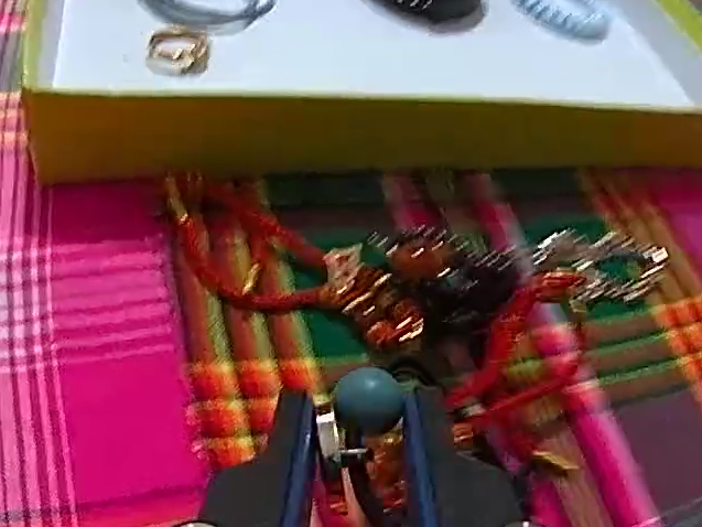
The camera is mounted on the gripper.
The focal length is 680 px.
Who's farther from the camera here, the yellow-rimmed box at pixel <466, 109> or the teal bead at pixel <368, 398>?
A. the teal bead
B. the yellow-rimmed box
B.
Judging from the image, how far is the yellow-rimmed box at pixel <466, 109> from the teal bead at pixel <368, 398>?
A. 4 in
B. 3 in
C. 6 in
A.
